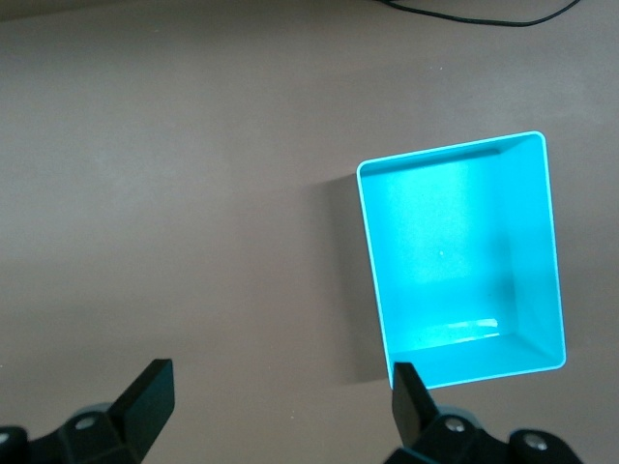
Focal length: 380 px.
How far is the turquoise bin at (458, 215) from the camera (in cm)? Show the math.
Physical size: about 25.1 cm
Opposite edges: (373, 277), (556, 248)
Size in the image = sqrt((556 - 373)^2 + (277 - 248)^2) = 185 px
Depth = focal length * physical size / size in the image = 380 * 25.1 / 185 = 51.6 cm
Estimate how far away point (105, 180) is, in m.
0.58
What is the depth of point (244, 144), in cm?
56.5
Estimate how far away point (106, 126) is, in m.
0.57
